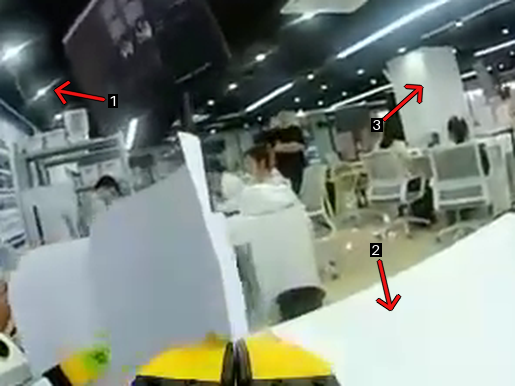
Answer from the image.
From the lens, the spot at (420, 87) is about 219.0 inches away.
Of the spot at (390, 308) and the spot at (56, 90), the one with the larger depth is the spot at (56, 90).
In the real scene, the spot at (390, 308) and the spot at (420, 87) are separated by 231.4 inches, point to point.
